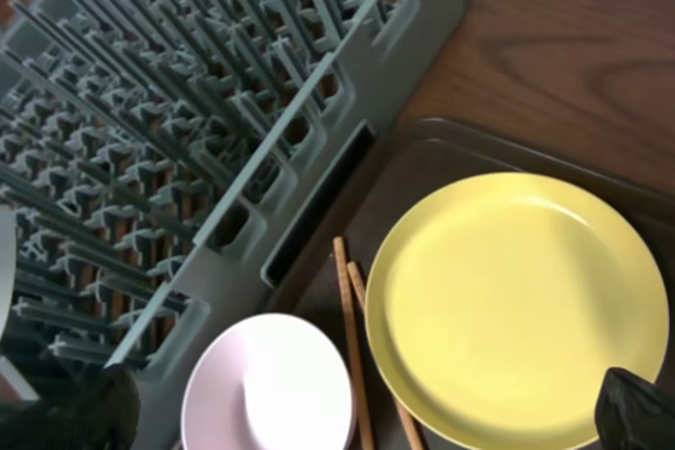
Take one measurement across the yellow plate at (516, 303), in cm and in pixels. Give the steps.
Actual size ≈ 18.5 cm
Edge pixels: (412, 414), (615, 211)
Size in the image = √((615 − 412)² + (414 − 211)²) = 287 px
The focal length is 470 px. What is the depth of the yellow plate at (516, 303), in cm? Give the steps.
Distance = focal length × actual size / size in the image = 470 × 18.5 / 287 = 30.3 cm
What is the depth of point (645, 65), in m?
0.36
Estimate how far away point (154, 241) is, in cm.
41.8
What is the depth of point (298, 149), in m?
0.34
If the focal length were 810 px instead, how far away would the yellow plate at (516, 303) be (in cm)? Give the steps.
Distance = focal length × actual size / size in the image = 810 × 18.5 / 287 = 52.2 cm
